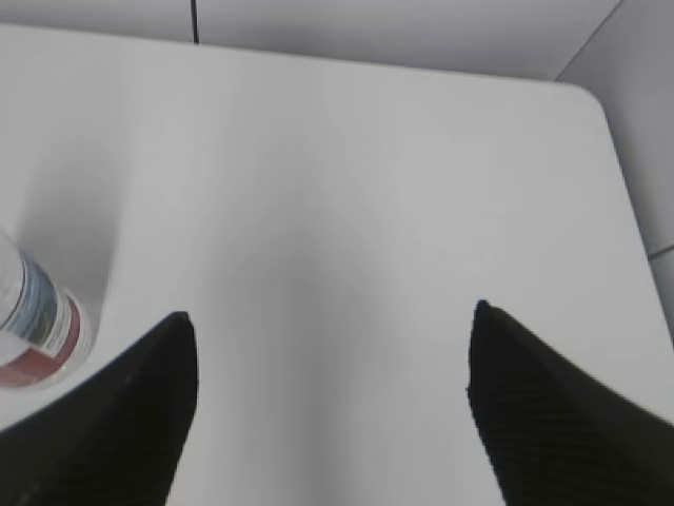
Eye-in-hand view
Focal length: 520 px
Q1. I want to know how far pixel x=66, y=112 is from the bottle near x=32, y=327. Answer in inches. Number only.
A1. 8.7

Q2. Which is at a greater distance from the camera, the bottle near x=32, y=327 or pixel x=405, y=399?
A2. pixel x=405, y=399

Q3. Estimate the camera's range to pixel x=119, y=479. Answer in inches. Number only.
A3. 3.1

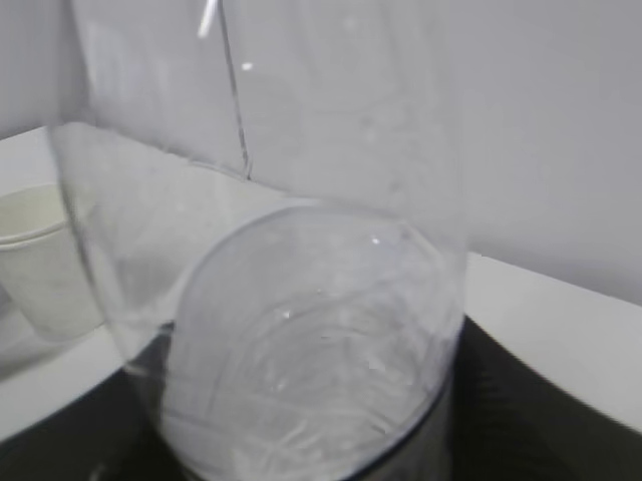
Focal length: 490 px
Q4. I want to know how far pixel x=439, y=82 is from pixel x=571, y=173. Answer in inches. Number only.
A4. 4.2

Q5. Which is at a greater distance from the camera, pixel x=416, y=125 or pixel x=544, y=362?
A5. pixel x=416, y=125

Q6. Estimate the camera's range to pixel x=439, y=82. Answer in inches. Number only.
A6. 13.7

